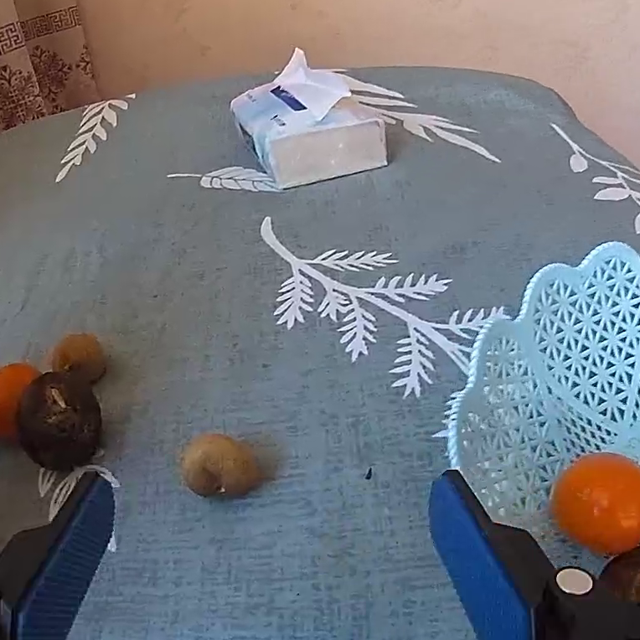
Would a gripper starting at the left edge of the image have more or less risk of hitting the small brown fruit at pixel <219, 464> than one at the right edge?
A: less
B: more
B
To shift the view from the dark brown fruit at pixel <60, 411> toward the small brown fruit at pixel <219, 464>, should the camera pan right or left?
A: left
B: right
B
